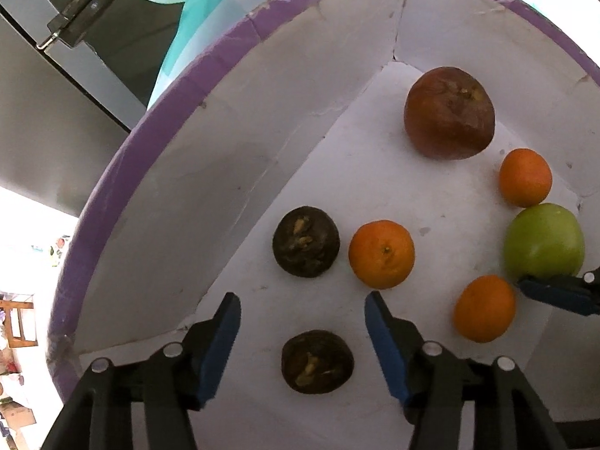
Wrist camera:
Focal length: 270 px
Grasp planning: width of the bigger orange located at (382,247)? 3.6 cm
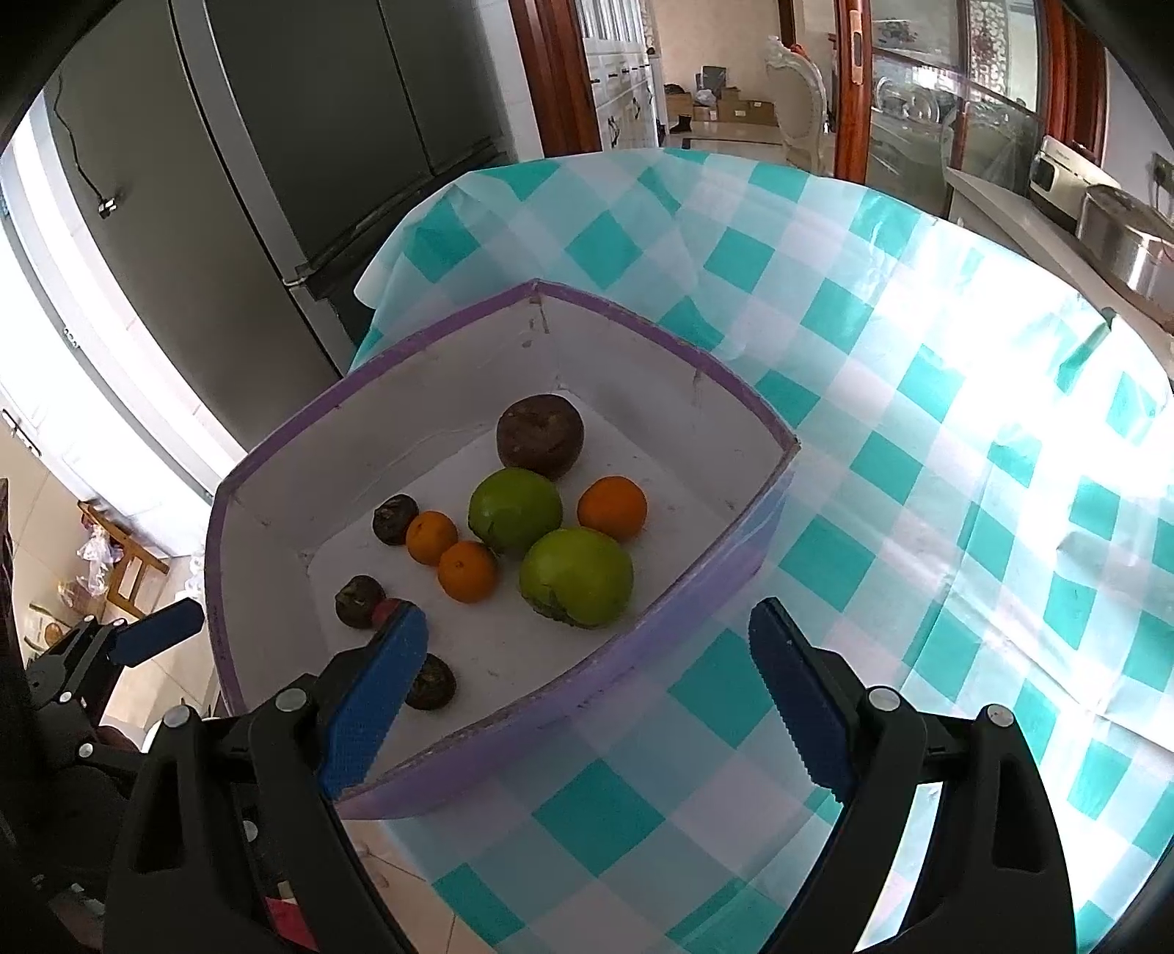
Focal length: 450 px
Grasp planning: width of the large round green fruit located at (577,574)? 6.4 cm
